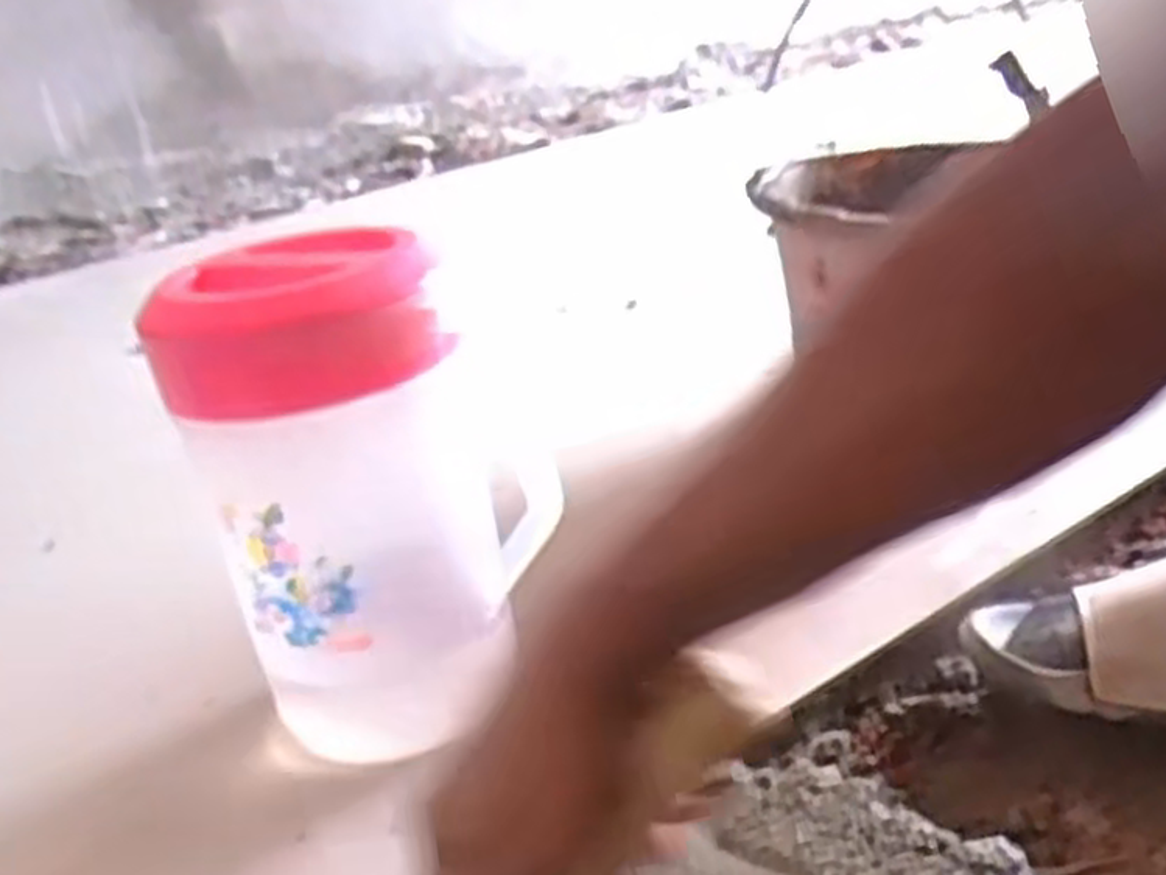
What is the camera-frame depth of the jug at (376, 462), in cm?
59.5
